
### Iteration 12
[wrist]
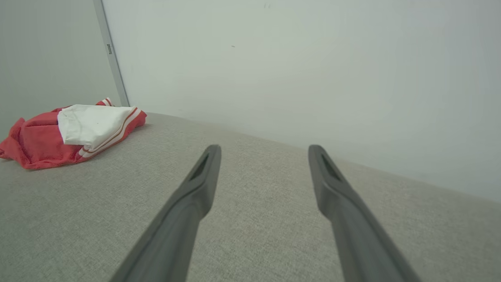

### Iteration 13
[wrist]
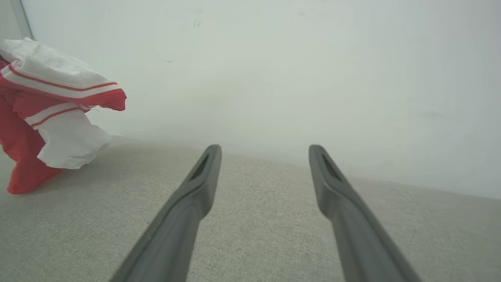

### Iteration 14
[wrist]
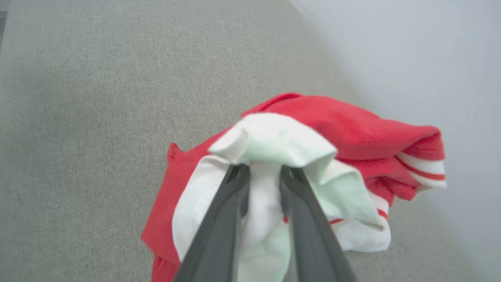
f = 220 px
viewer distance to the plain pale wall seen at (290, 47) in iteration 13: 48.8 cm
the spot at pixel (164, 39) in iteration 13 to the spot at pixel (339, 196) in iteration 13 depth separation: 52.9 cm
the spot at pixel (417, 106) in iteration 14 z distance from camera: 44.9 cm
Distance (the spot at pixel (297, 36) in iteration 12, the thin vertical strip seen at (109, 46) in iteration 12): 80.3 cm
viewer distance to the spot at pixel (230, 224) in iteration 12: 23.6 cm
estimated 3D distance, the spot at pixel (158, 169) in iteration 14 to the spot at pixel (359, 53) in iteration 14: 55.9 cm
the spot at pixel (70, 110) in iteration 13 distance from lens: 32.7 cm
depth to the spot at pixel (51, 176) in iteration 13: 36.2 cm
